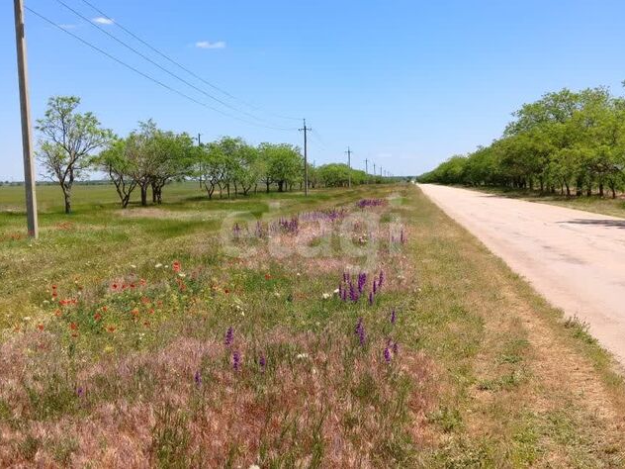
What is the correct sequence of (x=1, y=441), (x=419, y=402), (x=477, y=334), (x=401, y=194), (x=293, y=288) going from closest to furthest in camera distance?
1. (x=1, y=441)
2. (x=419, y=402)
3. (x=477, y=334)
4. (x=293, y=288)
5. (x=401, y=194)

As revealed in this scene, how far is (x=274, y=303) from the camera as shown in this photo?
8.28 metres

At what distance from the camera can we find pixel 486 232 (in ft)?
72.2

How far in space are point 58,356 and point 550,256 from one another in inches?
546

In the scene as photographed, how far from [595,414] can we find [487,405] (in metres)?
1.04

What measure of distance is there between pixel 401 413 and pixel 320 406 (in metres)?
0.78

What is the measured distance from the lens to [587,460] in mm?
3906

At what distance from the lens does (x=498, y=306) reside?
887 centimetres

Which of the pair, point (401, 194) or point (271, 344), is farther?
point (401, 194)

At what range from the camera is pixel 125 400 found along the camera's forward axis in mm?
4433

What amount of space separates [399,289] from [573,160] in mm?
46540

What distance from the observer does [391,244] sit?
15297 mm

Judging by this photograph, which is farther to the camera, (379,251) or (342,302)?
(379,251)

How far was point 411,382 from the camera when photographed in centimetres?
513

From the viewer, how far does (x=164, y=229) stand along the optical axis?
89.1 ft

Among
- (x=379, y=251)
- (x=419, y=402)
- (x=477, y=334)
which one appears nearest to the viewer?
(x=419, y=402)

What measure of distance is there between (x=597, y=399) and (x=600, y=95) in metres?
71.7

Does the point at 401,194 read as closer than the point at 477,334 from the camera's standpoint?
No

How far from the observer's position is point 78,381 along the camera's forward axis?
4.91 meters

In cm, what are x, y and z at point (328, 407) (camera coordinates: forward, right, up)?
(441, 15, -163)

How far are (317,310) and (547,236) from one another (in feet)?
50.2

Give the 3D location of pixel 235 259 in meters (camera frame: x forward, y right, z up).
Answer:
(12.45, -2.04, -0.67)

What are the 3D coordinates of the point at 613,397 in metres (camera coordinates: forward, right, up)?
(5.08, 3.28, -1.77)
